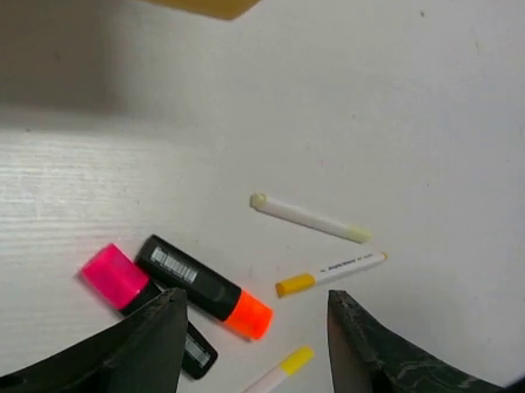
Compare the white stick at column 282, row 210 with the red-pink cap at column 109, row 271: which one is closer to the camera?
The red-pink cap is closer.
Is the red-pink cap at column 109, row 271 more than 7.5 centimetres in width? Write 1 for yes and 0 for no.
0
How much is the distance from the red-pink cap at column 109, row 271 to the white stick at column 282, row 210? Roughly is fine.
About 0.14 metres, straight-line.
